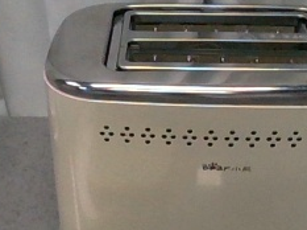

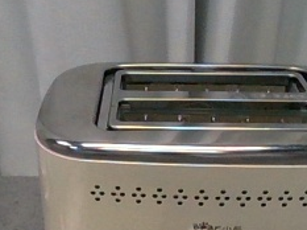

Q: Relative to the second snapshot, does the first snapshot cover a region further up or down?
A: down
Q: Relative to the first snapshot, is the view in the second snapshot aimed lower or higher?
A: higher
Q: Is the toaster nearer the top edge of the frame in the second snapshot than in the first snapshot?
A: no
